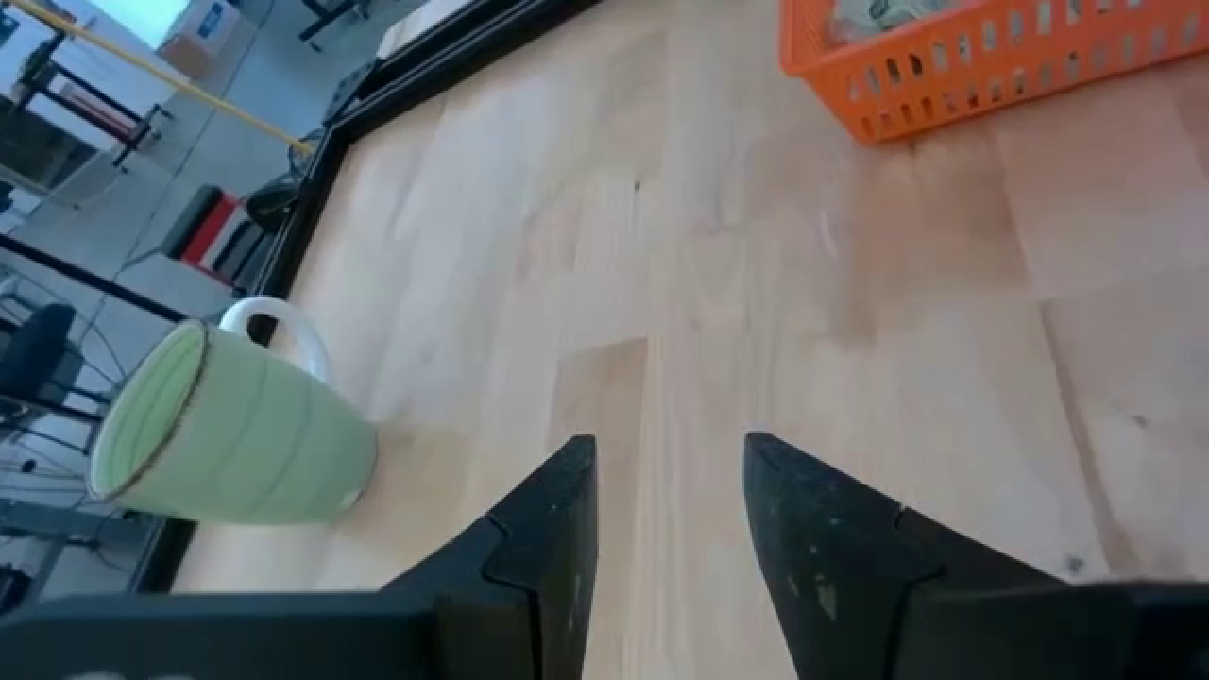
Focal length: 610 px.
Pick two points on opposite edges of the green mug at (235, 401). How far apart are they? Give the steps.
Real size ≈ 11.1 cm
Opposite edges: (228, 522), (241, 301)
Size in the image = sqrt((241 - 228)^2 + (522 - 301)^2) = 221 px
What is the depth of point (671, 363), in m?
0.252
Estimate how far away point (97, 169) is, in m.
4.732
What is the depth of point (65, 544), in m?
2.193
